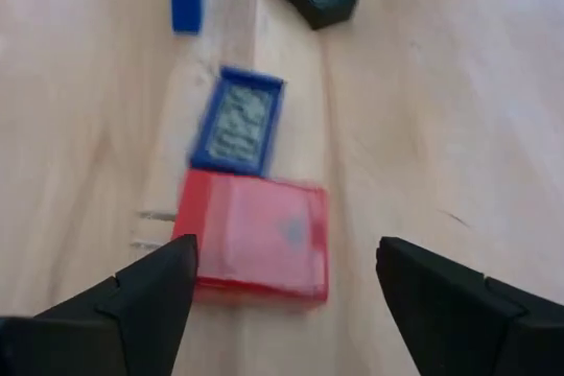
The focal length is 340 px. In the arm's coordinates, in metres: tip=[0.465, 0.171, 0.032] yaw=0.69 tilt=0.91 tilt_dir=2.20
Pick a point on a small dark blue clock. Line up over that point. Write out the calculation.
Small dark blue clock: at (237, 128)
Where the gripper would land: (273, 274)
Error right in the picture ≈ -0.017 m
Error up in the picture ≈ 0.062 m
Picture right, in the arm's axes = (cos(yaw), sin(yaw)) = (cos(0.69), sin(0.69)) = (0.771, 0.637)
Picture up, in the arm's axes = (-sin(yaw), cos(yaw)) = (-0.637, 0.771)
Move = error right × picture right + error up × picture up = -0.017 × (0.771, 0.637) + 0.062 × (-0.637, 0.771) = (-0.053, 0.037) m
New position = tip + move = (0.465, 0.171) + (-0.053, 0.037) = (0.412, 0.208) m
Distance to move = √((-0.053)² + 0.037²) = 0.065 m
Lined up to begin with (within 0.02 m)? 0.065 ≥ 0.02, so no
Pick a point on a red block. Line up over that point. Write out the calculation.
Red block: at (256, 218)
Where the gripper would land: (273, 274)
Error right in the picture ≈ -0.009 m
Error up in the picture ≈ 0.013 m
Picture right, in the arm's axes = (cos(yaw), sin(yaw)) = (cos(0.69), sin(0.69)) = (0.771, 0.637)
Picture up, in the arm's axes = (-sin(yaw), cos(yaw)) = (-0.637, 0.771)
Move = error right × picture right + error up × picture up = -0.009 × (0.771, 0.637) + 0.013 × (-0.637, 0.771) = (-0.015, 0.004) m
New position = tip + move = (0.465, 0.171) + (-0.015, 0.004) = (0.450, 0.175) m
Distance to move = √((-0.015)² + 0.004²) = 0.016 m
Lined up to begin with (within 0.02 m)? 0.016 < 0.02, so yes
